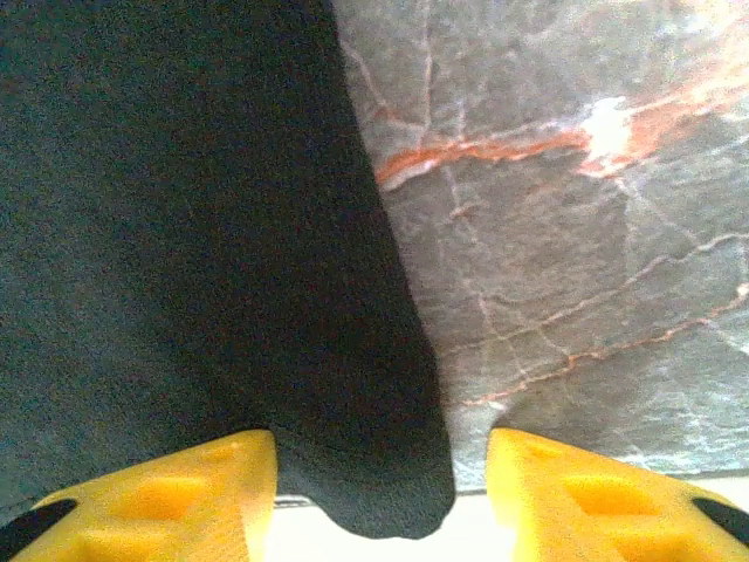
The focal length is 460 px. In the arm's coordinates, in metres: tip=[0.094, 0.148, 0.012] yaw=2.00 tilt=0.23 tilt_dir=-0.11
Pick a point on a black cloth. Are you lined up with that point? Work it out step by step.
Black cloth: at (204, 287)
Where the gripper would land: (381, 449)
Gap right in the picture ~ -0.029 m
Gap up in the picture ~ 0.040 m
Picture right, in the arm's axes = (cos(yaw), sin(yaw)) = (cos(2.00), sin(2.00)) = (-0.416, 0.909)
Picture up, in the arm's axes = (-sin(yaw), cos(yaw)) = (-0.909, -0.416)
Move = gap right * picture right + gap up * picture up = -0.029 * (-0.416, 0.909) + 0.040 * (-0.909, -0.416) = (-0.024, -0.043) m
New position = tip + move = (0.094, 0.148) + (-0.024, -0.043) = (0.070, 0.105) m
Length of the move = sqrt((-0.024)**2 + (-0.043)**2) = 0.049 m
Lined up (within 0.02 m)? 0.049 >= 0.02, so no
